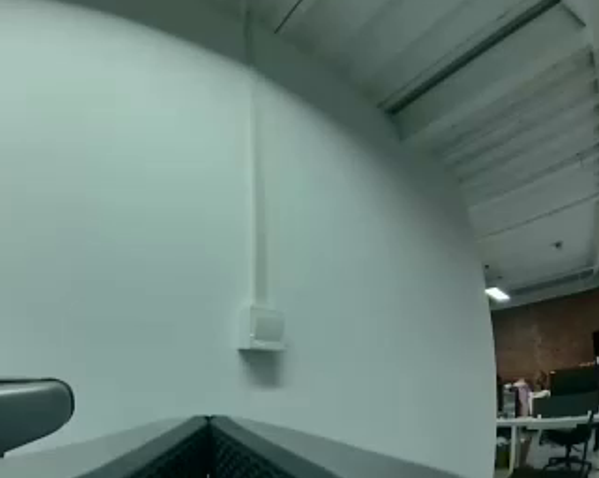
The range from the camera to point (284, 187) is 77.8 centimeters.
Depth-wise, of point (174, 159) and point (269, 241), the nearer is point (174, 159).
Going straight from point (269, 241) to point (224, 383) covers 33.6 centimeters.
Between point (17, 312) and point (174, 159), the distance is 43.4 centimeters.
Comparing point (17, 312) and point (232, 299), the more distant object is point (232, 299).
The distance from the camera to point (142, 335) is 39.5 centimeters.
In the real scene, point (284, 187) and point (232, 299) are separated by 36.2 centimeters, point to point.
